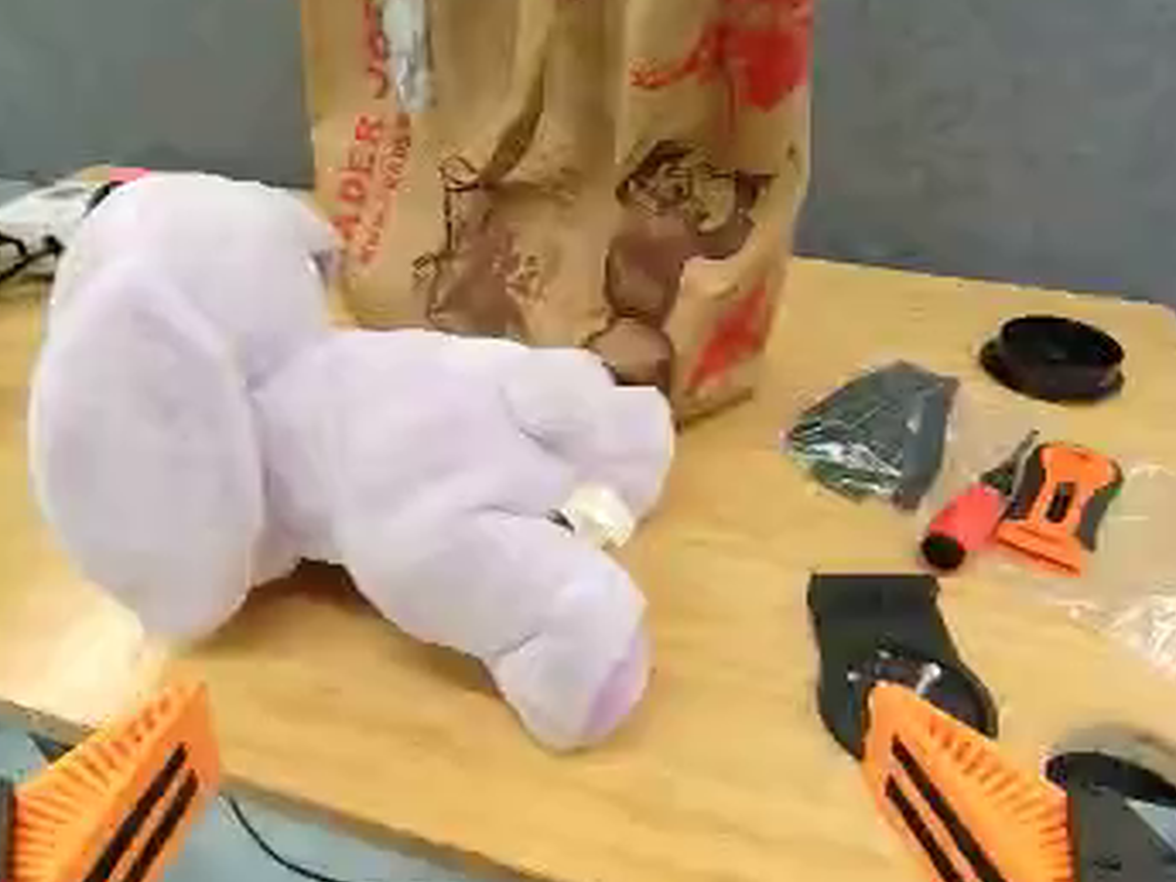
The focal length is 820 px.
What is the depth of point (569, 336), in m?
0.459
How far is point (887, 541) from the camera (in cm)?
44.3
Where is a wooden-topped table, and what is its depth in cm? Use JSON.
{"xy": [740, 678], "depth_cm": 37.6}
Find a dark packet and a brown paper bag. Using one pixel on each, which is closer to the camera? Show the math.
Dark packet: at (876, 435), depth ≈ 49.5 cm
Brown paper bag: at (576, 49), depth ≈ 42.1 cm
Compare the depths: 42.1 < 49.5
Answer: brown paper bag
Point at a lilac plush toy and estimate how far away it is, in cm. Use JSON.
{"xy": [381, 442], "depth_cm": 32.9}
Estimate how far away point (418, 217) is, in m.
0.520
